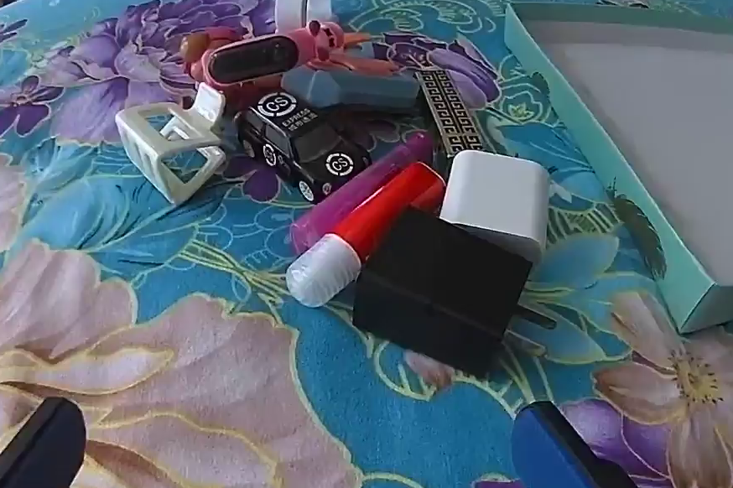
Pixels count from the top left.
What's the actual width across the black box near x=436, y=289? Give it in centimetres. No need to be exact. I'd put it at 5 cm.
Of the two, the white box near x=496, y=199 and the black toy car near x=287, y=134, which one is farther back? The black toy car is the more distant one.
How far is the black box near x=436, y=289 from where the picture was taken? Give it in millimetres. Maybe 158 mm.
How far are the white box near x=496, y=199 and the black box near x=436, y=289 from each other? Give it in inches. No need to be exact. ~2 in
